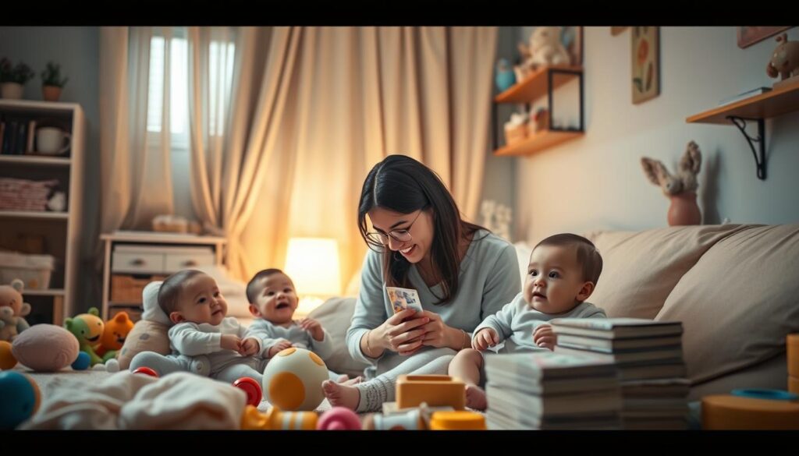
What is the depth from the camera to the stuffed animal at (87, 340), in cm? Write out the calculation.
Opposite edges: (77, 314), (101, 362)
Real size across the line of sight: about 20.2 cm
Apparent size = sqrt((101 - 77)^2 + (362 - 314)^2) = 54 px
Focal length: about 670 px
Depth = focal length * real size / apparent size = 670 * 20.2 / 54 = 250.6 cm
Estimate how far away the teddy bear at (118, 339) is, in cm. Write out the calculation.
Opposite edges: (127, 312), (101, 361)
Real size across the line of sight: about 21.7 cm
Apparent size = sqrt((127 - 101)^2 + (361 - 312)^2) = 55 px
Depth = focal length * real size / apparent size = 670 * 21.7 / 55 = 264.3 cm
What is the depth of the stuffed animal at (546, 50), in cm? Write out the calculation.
Opposite edges: (522, 61), (571, 61)
Real size across the line of sight: about 25.1 cm
Apparent size = 571 - 522 = 49 px
Depth = focal length * real size / apparent size = 670 * 25.1 / 49 = 343.2 cm
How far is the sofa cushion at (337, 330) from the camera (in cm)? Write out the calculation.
Opposite edges: (337, 296), (350, 375)
Real size across the line of sight: about 28.3 cm
Apparent size = sqrt((350 - 337)^2 + (375 - 296)^2) = 80 px
Depth = focal length * real size / apparent size = 670 * 28.3 / 80 = 237.0 cm
